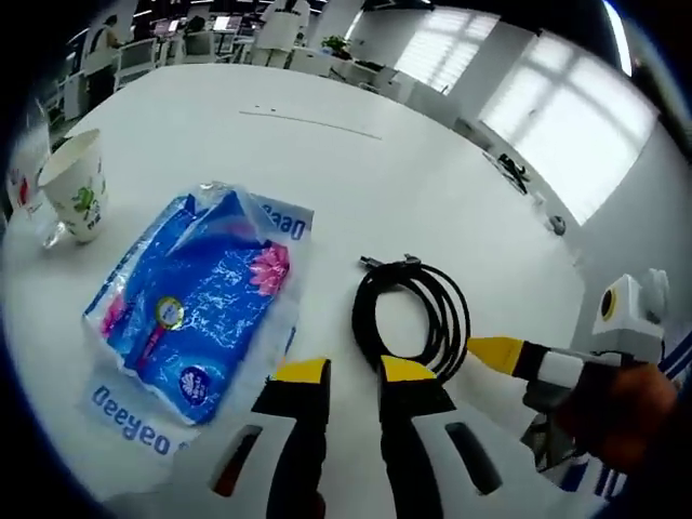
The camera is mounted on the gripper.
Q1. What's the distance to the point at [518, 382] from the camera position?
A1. 20.0 centimetres

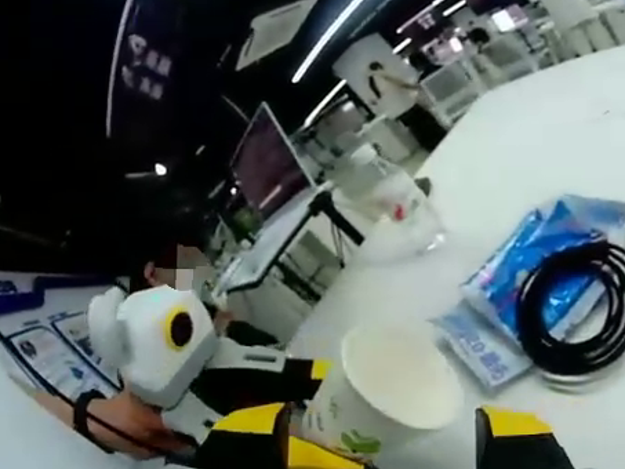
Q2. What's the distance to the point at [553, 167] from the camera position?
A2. 30.6 centimetres

